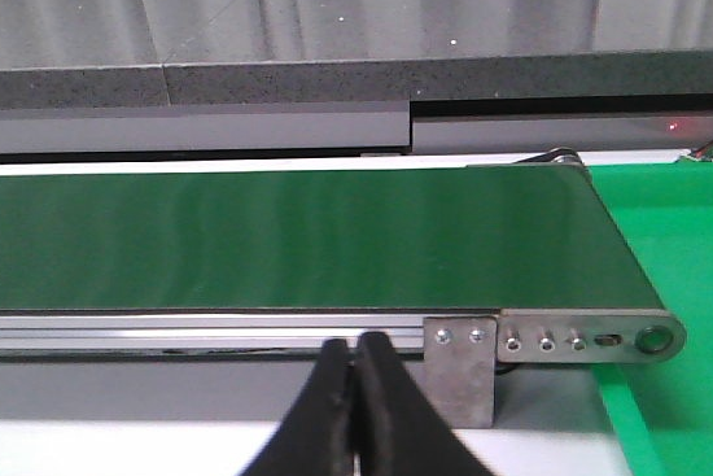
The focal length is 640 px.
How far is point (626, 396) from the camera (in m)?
0.29
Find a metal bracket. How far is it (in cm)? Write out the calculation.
Position in the image: (459, 344)
Opposite edges: (424, 372), (494, 372)
Apparent span = 494 - 424 = 70 px
True span ≈ 3.3 cm
Distance from the camera = focal length · true span / apparent span = 640 · 3.3 / 70 = 30.2 cm
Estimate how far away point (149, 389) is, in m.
0.36
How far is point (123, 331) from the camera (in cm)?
30.8
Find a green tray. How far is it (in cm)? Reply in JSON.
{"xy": [689, 415], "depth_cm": 31.8}
